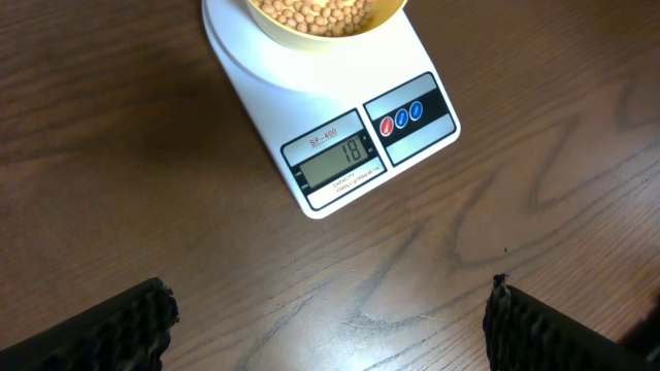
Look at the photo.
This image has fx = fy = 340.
Query: How far must the jaws travel forward to reach the level of the scale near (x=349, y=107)? Report lengths in mm. Return JSON.
Result: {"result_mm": 187}
Query: What is the vertical displacement of the bowl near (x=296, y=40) from the gripper axis in the gripper's own frame? Report lengths in mm. Return JSON. Count down as positive.
Result: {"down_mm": -62}
Query: The scale — how much sideways and how much up or down to line up? Report lengths in mm. Return JSON. Use signs: + is right and down.
Result: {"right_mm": 12, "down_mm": -13}
Query: Depth of the bowl from the viewer? Report lengths in mm. Return JSON.
Result: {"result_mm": 203}
Query: Estimate the left/right move needed to align the gripper with the bowl. Report lengths in mm. Return JSON. Use signs: + is right.
Result: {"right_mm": -22}
